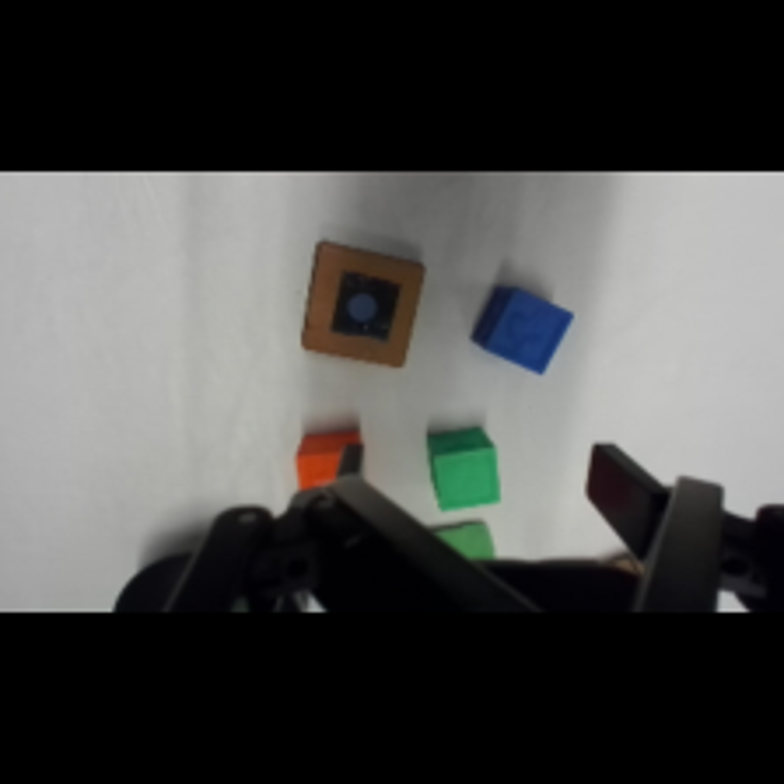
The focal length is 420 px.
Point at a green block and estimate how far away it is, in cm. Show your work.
Pixel: (463, 467)
Opposite edges: (432, 474), (494, 465)
Size in the image = √((494 - 432)² + (474 - 465)²) = 63 px
Actual size ≈ 5.4 cm
Depth = focal length · actual size / size in the image = 420 · 5.4 / 63 = 36.0 cm
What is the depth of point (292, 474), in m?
0.41
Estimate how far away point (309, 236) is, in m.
0.36
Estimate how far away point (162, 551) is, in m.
0.42
